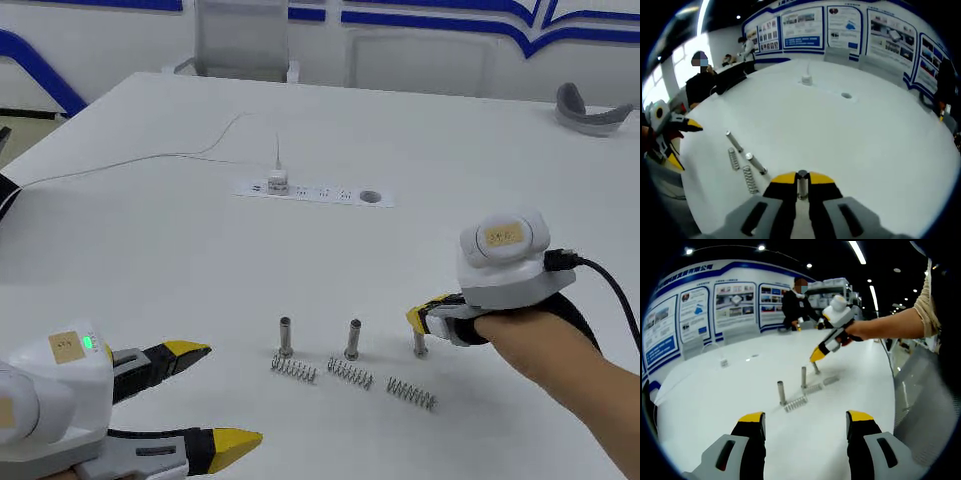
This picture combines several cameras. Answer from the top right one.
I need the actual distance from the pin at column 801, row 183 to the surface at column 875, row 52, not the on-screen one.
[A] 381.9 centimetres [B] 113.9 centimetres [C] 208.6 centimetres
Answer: C
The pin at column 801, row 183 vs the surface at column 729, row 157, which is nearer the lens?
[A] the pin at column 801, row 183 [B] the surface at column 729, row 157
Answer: A
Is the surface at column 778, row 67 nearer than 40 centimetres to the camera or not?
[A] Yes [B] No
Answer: B
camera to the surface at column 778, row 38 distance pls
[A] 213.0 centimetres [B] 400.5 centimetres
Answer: A
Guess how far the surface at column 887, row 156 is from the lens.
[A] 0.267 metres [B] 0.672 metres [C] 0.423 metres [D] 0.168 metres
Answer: D
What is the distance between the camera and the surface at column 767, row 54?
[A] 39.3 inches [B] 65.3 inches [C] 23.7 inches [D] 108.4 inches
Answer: D
